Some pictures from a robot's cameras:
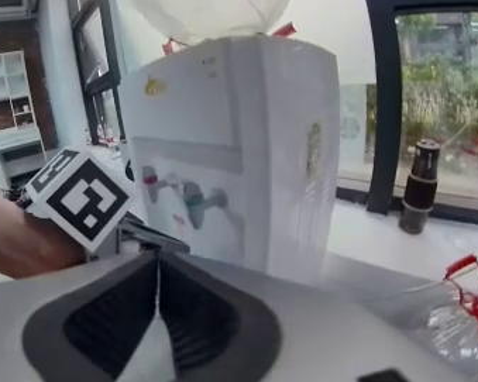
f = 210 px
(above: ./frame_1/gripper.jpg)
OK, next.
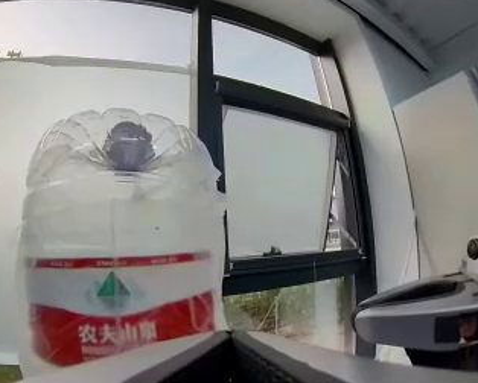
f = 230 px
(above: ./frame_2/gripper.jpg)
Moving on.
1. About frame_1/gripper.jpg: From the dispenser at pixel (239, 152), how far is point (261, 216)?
6.9 centimeters
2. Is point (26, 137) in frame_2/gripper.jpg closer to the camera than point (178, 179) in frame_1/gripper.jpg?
no
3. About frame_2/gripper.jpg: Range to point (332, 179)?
135.3 centimeters
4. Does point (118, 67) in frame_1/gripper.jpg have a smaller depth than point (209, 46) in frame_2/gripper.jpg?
no
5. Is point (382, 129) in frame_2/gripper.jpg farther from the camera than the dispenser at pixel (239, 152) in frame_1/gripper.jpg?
yes
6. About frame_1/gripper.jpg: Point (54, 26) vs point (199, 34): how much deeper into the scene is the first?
99.8 centimeters
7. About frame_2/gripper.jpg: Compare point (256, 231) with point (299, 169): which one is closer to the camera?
point (256, 231)
